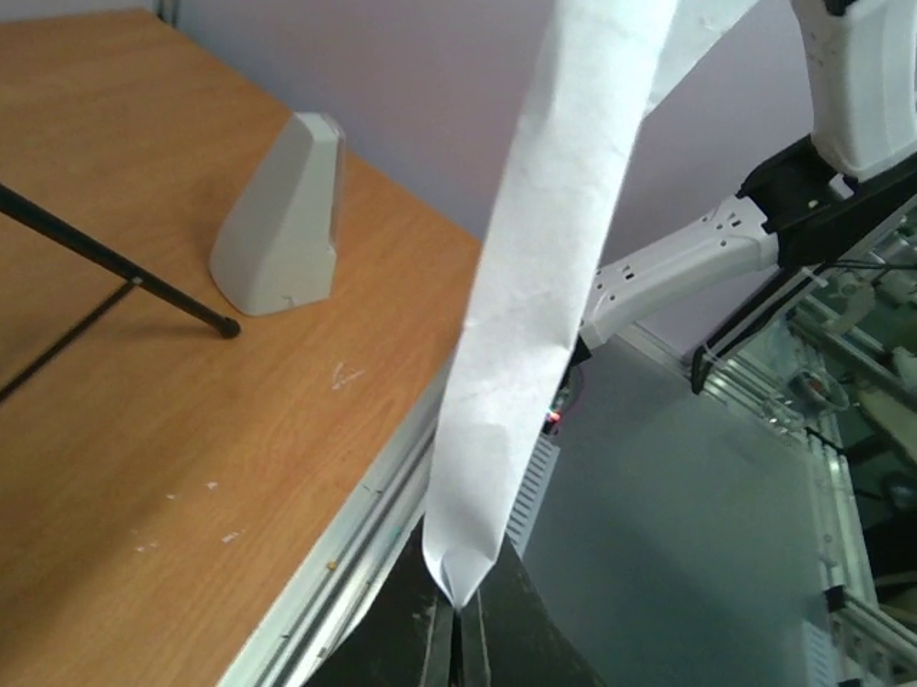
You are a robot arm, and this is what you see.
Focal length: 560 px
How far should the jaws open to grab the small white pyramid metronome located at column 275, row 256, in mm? Roughly 99mm.
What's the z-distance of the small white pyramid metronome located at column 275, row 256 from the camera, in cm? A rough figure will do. Close to 53cm.
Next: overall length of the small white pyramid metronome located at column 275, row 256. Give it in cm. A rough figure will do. It comes to about 19cm.
